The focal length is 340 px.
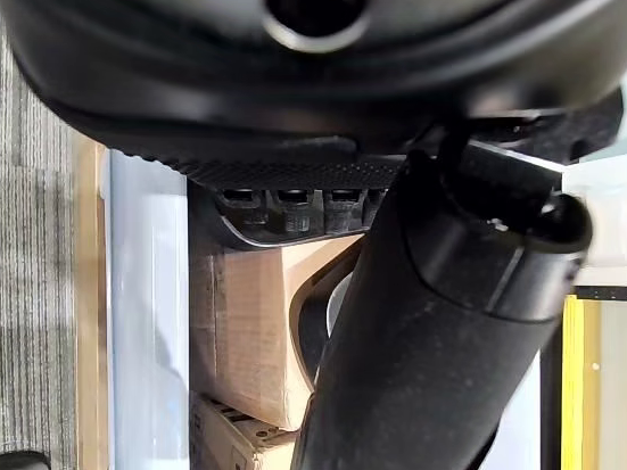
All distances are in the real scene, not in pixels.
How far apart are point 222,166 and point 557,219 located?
7.1cm

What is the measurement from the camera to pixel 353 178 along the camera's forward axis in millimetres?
84

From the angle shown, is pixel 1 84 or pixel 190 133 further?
pixel 1 84

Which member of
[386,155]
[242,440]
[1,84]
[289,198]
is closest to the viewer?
[386,155]

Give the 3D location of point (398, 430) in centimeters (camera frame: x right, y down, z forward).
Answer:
(1.6, 3.8, 6.4)

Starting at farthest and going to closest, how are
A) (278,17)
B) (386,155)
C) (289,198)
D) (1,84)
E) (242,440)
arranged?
(1,84) > (242,440) > (289,198) > (386,155) > (278,17)

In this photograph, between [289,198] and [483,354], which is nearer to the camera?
[483,354]

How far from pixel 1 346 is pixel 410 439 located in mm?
667

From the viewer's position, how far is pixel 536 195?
59 millimetres

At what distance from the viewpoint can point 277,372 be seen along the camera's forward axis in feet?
0.89

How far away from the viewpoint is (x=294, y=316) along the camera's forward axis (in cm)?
26.3

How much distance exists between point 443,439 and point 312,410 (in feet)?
0.10

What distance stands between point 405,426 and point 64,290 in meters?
0.65

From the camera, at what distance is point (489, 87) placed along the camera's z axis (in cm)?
5.0

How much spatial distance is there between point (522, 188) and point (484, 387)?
0.04 meters

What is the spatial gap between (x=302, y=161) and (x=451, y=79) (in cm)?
3.0

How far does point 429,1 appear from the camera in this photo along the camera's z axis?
4.4 centimetres

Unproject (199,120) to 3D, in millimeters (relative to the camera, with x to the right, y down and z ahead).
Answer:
(-18, -18, 57)

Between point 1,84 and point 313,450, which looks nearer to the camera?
point 313,450

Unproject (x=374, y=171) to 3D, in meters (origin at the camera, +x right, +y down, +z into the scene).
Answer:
(0.014, -0.014, 0.079)

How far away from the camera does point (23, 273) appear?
533 millimetres

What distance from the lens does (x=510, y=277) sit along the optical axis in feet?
0.17

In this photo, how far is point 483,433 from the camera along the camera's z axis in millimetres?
63
